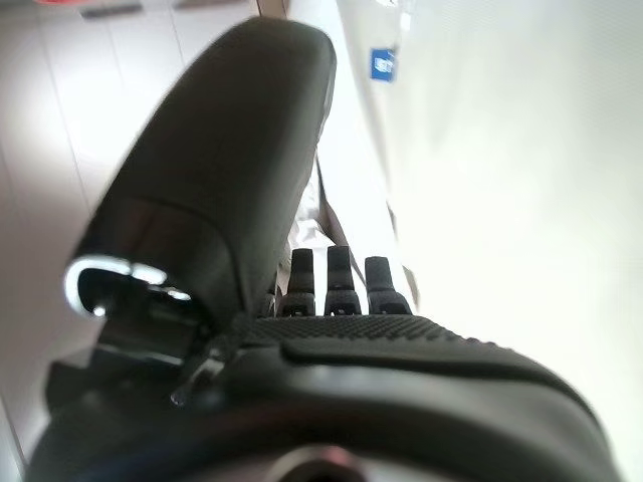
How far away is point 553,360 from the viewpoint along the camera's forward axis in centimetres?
34.7
